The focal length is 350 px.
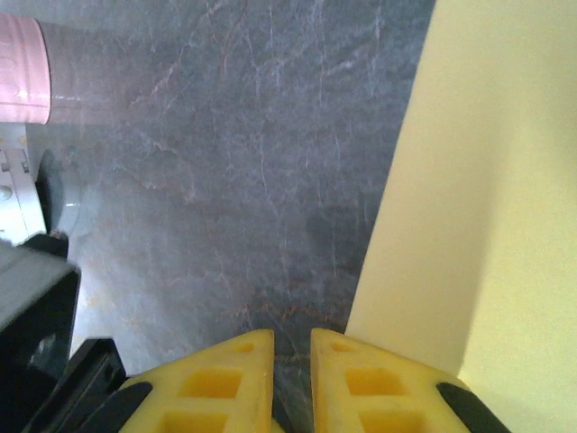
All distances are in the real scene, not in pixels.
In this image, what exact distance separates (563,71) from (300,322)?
88 millimetres

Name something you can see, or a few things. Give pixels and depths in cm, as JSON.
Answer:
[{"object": "desk", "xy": [252, 162], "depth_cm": 11.6}]

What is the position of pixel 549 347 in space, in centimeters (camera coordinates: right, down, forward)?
(4.6, 2.4, 6.3)

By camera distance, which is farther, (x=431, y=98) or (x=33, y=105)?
(x=33, y=105)

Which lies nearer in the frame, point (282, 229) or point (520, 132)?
point (520, 132)

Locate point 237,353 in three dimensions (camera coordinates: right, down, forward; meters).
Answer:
(-0.012, 0.030, 0.076)

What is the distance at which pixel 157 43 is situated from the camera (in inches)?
6.02

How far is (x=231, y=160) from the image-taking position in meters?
0.125

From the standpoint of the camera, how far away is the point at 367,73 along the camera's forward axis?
0.268 ft

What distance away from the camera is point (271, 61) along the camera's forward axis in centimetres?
10.4

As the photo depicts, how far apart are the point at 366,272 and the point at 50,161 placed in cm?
36.6

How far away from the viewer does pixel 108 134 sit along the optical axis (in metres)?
0.213

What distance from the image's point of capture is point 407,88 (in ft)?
0.247

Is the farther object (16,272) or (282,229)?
(282,229)

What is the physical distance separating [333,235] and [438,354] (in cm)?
3.8

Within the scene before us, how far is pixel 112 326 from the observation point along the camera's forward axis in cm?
26.6

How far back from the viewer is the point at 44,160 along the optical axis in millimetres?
365

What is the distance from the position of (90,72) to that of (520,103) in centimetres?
24.3
